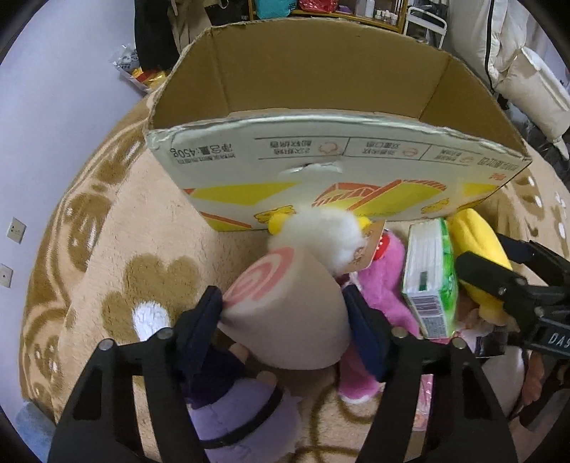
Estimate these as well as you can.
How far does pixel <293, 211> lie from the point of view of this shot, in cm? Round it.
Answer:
The depth is 14 cm.
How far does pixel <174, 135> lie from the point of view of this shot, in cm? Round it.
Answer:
The depth is 7 cm.
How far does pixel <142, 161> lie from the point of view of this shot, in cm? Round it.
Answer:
The depth is 21 cm.
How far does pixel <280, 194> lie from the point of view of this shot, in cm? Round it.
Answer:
The depth is 12 cm.
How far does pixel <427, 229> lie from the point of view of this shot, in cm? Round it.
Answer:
The depth is 11 cm.
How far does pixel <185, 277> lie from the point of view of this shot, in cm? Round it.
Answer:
The depth is 16 cm.
